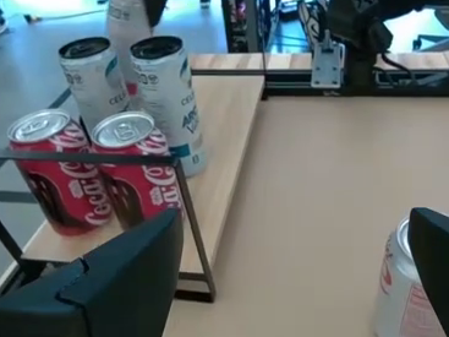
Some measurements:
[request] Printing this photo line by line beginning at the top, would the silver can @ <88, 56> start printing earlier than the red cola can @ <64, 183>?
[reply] yes
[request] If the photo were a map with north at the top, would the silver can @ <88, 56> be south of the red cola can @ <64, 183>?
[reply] no
